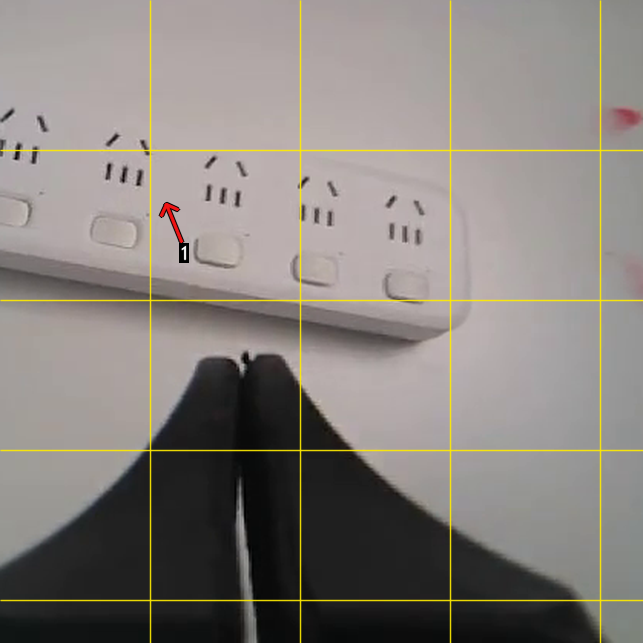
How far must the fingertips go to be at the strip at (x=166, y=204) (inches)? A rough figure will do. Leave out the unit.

7

